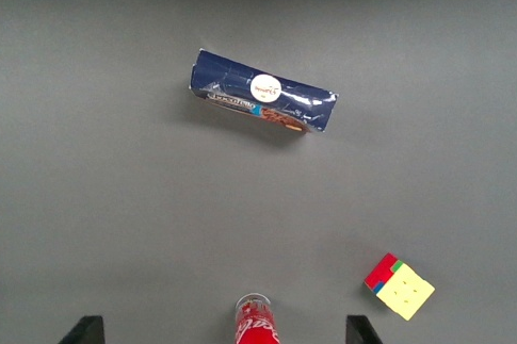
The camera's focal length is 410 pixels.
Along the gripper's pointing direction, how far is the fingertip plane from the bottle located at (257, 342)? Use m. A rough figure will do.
0.29 m.
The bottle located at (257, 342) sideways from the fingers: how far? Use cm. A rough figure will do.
Right by 2 cm.
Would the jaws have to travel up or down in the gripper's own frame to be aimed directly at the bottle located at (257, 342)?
Down.
